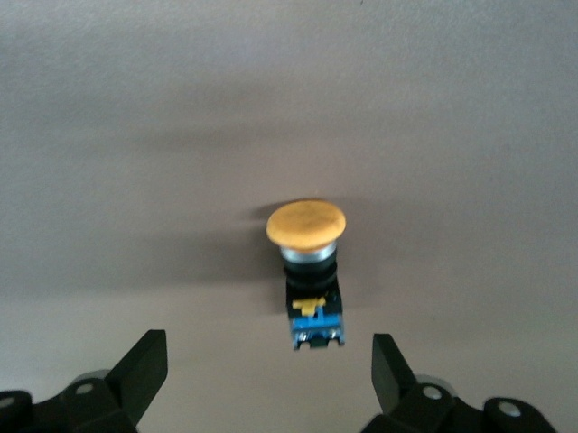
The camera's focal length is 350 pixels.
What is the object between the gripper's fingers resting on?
It is lying on a plain grey surface.
How far is the button near <310, 271> from where the picture was taken? In mm, please. Format: JSON
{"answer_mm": 171}
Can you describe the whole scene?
The view looks down at a smooth, plain grey surface with soft shadows across it. Near the middle is a single push button with a mushroom-shaped yellow-orange cap, a silver collar, a black body and a blue end with a small yellow part. Two black gripper fingers with round metal fasteners reach in from the bottom left and bottom right, and nothing is held between them.
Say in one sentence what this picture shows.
A push button with a rounded yellow-orange cap and a black and blue body lies on a plain grey surface, with two black gripper fingers at the bottom of the view.
